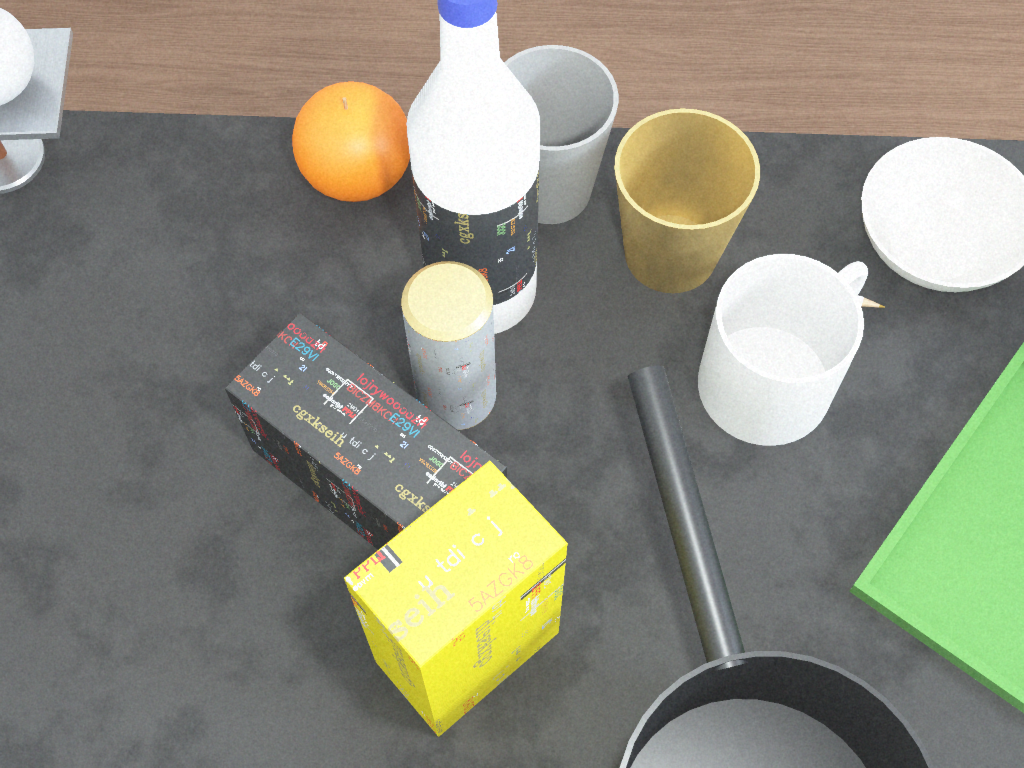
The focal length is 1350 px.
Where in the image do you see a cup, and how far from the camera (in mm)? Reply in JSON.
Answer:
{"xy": [682, 189], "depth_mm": 931}

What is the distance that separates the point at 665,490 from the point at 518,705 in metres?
0.166

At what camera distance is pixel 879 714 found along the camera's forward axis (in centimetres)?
72.7

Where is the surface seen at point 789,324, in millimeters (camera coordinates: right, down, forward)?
(186, -40, 903)

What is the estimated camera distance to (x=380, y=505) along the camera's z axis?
0.763 m

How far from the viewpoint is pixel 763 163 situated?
3.209 ft

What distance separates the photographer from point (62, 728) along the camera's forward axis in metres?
0.804

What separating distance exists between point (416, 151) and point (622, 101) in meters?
1.332

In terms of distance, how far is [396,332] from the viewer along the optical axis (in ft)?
3.015

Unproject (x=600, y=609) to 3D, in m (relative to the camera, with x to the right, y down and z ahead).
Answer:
(0.055, 0.140, 0.834)

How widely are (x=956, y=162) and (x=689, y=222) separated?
191mm

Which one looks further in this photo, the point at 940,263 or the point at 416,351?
the point at 940,263

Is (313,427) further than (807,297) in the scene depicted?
No

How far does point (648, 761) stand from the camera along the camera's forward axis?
0.790 metres

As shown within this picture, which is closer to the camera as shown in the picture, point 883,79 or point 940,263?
point 940,263

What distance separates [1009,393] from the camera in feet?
2.932

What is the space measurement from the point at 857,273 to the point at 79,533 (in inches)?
20.42

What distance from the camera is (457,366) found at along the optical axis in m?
0.799
